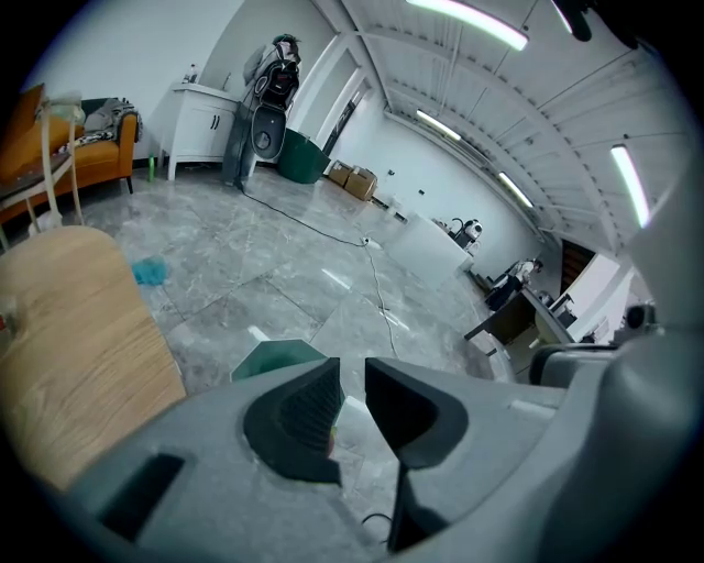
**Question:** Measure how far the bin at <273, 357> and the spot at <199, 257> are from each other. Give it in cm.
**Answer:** That's roughly 66.6cm.

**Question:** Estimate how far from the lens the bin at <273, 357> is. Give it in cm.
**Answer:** 38.1cm.

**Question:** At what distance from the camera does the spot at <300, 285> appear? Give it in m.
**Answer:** About 0.887m from the camera.

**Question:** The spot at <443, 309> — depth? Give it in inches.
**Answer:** That's 64.4in.

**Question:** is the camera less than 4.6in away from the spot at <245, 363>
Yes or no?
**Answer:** No.

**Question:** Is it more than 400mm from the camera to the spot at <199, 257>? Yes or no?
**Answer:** Yes.

